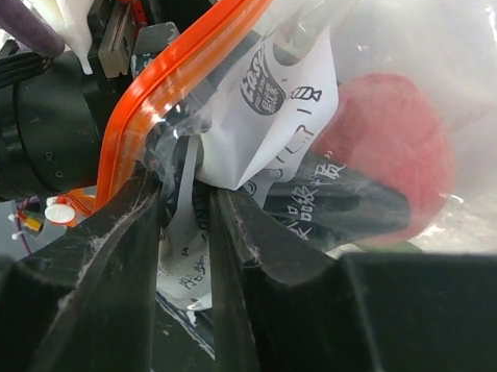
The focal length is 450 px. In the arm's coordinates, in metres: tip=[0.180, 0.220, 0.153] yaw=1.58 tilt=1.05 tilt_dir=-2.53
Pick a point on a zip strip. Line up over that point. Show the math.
Zip strip: pixel (193, 53)
Where the gripper would land: (369, 144)
Error right in the picture ~ 0.022 m (measured parallel to the ground, though from here the point appears left of the landing spot)
Error up in the picture ~ 0.039 m
Picture right, in the arm's axes = (cos(yaw), sin(yaw)) = (cos(1.58), sin(1.58)) = (-0.009, 1.000)
Picture up, in the arm's axes = (-sin(yaw), cos(yaw)) = (-1.000, -0.009)
Move = error right * picture right + error up * picture up = 0.022 * (-0.009, 1.000) + 0.039 * (-1.000, -0.009) = (-0.039, 0.022) m
New position = tip + move = (0.180, 0.220) + (-0.039, 0.022) = (0.141, 0.242) m
Distance to move = sqrt((-0.039)**2 + 0.022**2) = 0.045 m
Lined up already (within 0.02 m)? 0.045 >= 0.02, so no
